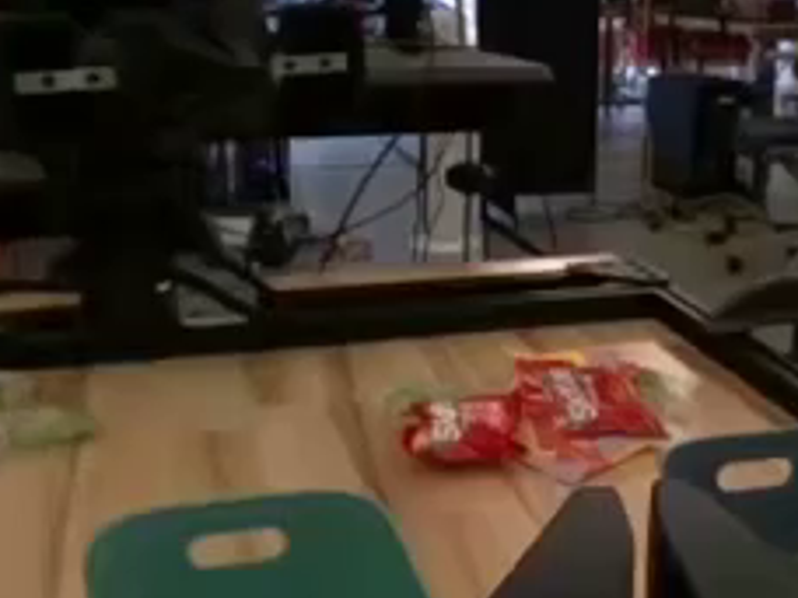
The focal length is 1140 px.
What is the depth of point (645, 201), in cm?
475.6
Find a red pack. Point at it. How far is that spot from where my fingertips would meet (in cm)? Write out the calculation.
Where the fingertips would meet: at (609, 532), depth ~ 10.9 cm
Red pack: at (460, 435), depth ~ 58.4 cm
Ahead = object depth - fingertip depth = 58.4 - 10.9 = 47.5 cm
Right of the fingertips ~ -3.0 cm
Down from the fingertips ~ 3.1 cm
Straight-line distance = sqrt(ahead**2 + right**2 + down**2) = sqrt(47.5**2 + (-3.0)**2 + 3.1**2) = 47.7 cm
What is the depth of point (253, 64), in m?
0.53
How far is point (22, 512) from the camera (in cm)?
52.6
